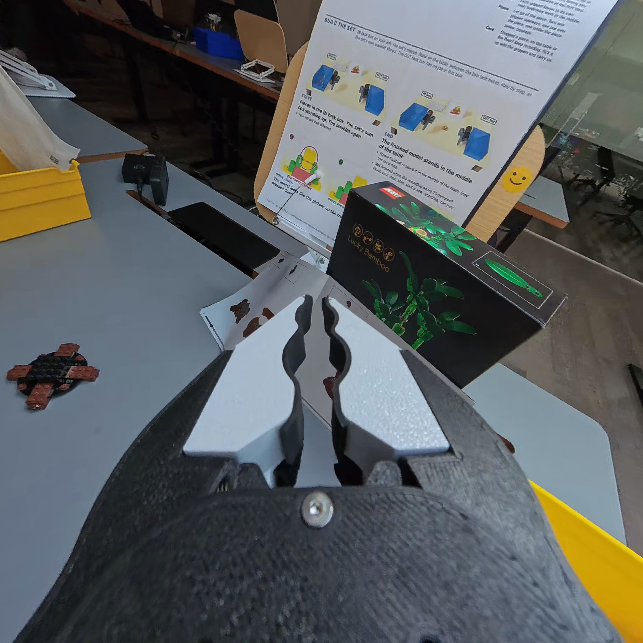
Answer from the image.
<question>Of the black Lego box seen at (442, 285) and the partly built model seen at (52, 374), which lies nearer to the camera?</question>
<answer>the black Lego box</answer>
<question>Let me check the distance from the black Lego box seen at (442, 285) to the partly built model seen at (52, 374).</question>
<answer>43.4 centimeters</answer>
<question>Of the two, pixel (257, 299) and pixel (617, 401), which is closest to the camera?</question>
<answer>pixel (257, 299)</answer>
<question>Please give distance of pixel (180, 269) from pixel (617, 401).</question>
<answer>242.1 centimeters</answer>
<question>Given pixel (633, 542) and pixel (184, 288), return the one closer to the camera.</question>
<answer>pixel (184, 288)</answer>
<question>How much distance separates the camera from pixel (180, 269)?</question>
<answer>49.6 centimeters</answer>
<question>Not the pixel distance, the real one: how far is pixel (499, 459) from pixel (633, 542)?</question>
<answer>184.2 centimeters</answer>
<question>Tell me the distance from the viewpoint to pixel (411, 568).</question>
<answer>4.3 centimeters</answer>
